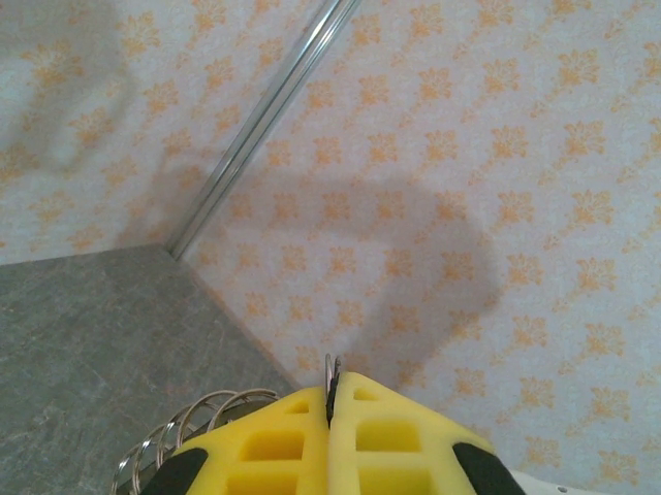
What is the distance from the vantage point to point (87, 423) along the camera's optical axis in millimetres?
443

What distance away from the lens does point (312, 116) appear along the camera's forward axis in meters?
0.692

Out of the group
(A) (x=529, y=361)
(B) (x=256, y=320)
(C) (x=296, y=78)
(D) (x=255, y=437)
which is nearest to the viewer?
(D) (x=255, y=437)

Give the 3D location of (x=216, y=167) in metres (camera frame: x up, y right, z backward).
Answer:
(0.147, -0.198, -0.738)

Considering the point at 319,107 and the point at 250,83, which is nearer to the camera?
the point at 250,83

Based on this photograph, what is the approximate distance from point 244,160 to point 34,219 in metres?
0.335

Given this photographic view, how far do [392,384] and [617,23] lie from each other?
0.609 m

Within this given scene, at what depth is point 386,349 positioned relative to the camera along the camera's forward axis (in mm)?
690

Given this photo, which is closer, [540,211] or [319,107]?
[540,211]

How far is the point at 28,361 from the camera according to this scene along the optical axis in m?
0.453

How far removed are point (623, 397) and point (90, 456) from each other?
68.2cm

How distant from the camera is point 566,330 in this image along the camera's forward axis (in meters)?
0.584

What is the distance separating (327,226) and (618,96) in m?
0.449

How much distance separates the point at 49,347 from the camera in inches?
18.98

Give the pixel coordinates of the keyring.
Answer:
(196,421)

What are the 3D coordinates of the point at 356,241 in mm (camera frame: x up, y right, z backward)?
(11, 53, -689)

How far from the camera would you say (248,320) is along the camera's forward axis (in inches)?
31.09

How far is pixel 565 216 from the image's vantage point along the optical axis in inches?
22.36
